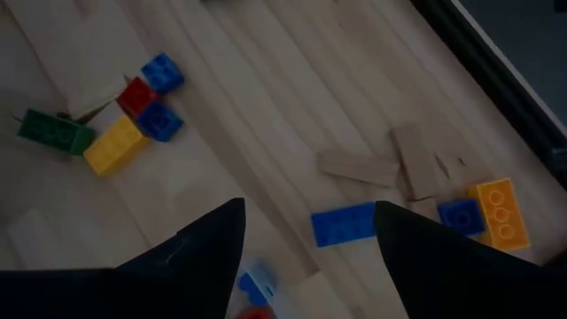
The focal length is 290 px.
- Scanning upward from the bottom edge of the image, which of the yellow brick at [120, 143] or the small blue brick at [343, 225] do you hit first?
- The small blue brick
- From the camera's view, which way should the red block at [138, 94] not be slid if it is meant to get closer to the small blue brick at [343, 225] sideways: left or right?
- Left
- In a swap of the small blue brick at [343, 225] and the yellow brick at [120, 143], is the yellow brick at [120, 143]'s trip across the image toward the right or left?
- Right
